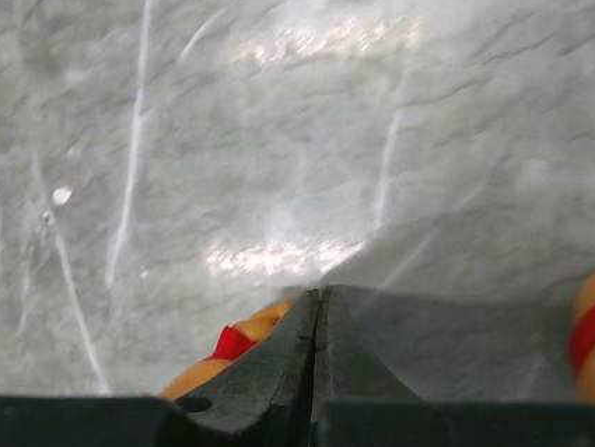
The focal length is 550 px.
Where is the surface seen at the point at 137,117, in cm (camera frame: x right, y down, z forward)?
(-4.6, -3.1, 16.4)

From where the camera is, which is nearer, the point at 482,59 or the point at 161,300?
the point at 482,59

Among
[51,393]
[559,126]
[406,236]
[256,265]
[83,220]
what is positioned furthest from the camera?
[51,393]

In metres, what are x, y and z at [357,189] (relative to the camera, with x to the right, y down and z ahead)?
(0.016, -0.009, 0.141)

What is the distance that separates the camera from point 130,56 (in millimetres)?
161

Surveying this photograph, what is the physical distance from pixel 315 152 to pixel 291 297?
0.137 feet

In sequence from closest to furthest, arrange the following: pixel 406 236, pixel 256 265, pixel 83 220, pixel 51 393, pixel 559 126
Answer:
pixel 559 126 → pixel 406 236 → pixel 256 265 → pixel 83 220 → pixel 51 393

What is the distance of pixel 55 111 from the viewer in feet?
0.581

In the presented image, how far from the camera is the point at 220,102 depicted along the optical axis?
15.2 centimetres

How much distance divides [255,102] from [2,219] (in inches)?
4.28

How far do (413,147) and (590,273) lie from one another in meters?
0.050

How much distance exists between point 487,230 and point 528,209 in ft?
0.035

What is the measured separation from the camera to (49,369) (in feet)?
0.675

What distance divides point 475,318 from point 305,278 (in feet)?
0.153

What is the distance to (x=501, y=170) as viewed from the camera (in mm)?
125

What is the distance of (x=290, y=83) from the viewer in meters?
0.142

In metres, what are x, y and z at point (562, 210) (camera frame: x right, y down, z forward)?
(0.060, -0.003, 0.121)

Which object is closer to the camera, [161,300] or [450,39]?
[450,39]

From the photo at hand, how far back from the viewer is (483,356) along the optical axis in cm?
13.6

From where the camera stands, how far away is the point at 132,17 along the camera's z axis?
0.518 ft

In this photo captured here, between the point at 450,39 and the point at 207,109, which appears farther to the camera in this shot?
the point at 207,109

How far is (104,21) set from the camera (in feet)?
0.532
